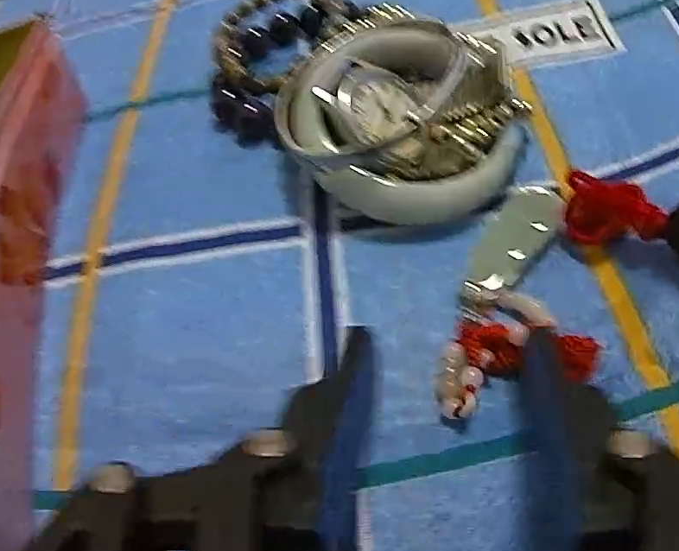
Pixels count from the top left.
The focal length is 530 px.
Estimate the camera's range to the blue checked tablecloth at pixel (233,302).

151 mm

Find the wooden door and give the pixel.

I can't answer that: there isn't a wooden door in the photo.

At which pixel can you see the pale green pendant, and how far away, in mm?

(517,242), 142 mm

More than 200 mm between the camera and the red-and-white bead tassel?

no

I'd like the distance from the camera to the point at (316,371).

136 mm

